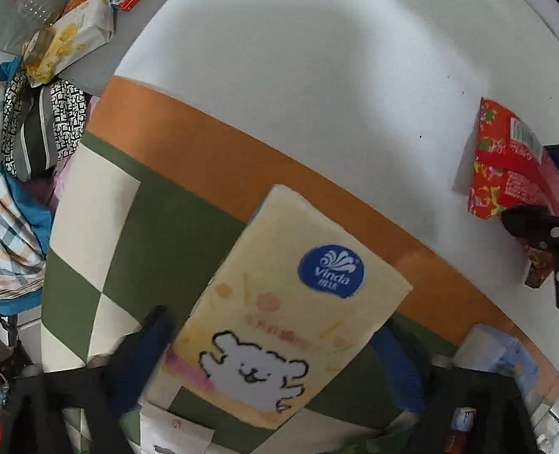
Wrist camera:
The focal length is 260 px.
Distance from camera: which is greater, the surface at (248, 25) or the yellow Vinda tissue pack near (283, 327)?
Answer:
It's the surface at (248, 25).
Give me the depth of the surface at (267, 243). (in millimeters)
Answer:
It's roughly 69 mm from the lens.
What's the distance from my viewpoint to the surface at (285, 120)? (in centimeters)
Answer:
The depth is 10.5 cm.
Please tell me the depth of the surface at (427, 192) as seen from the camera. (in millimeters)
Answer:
It's roughly 105 mm from the lens.
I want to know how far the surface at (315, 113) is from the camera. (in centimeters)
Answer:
It's 10.4 cm away.
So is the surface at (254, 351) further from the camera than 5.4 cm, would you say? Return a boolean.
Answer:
True
